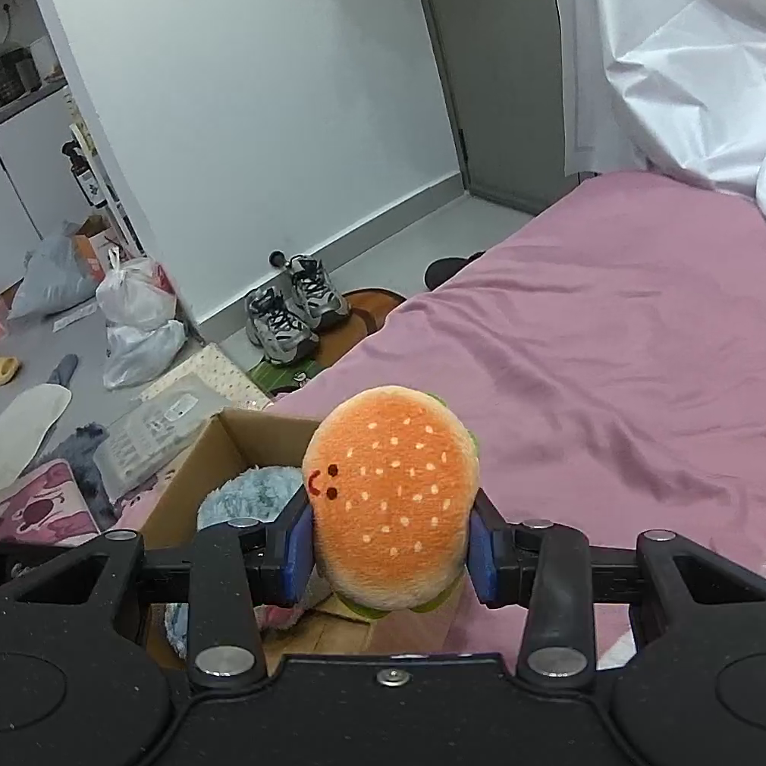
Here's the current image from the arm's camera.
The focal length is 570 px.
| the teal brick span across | no teal brick visible |
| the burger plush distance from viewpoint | 12 cm |
